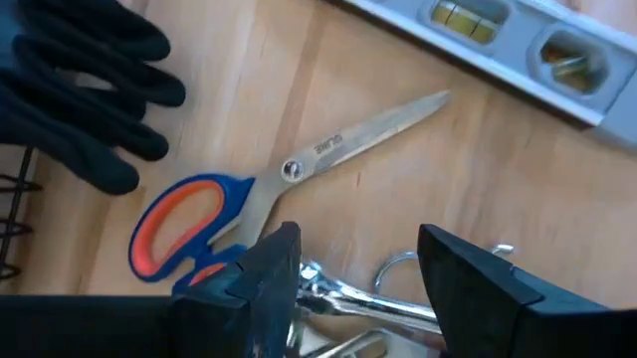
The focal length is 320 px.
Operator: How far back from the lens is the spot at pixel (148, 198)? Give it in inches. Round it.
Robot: 8 inches
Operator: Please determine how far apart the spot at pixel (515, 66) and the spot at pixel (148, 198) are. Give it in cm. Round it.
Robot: 22 centimetres
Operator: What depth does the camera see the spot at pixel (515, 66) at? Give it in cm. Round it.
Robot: 15 centimetres
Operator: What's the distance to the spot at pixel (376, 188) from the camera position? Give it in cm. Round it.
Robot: 18 centimetres
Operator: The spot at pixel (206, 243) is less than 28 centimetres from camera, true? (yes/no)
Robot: yes
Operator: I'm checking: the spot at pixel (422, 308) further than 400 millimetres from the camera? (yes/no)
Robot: no
